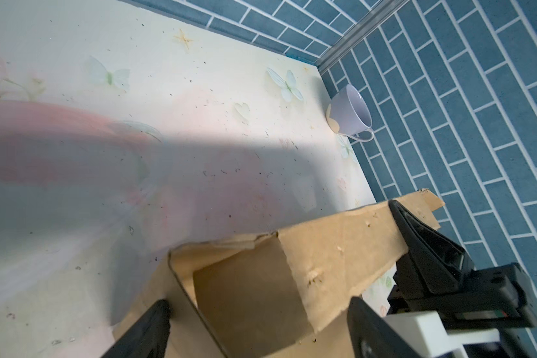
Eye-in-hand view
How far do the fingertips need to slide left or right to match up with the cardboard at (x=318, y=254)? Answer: right 3.7 cm
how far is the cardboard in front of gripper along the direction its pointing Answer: roughly 3.3 cm
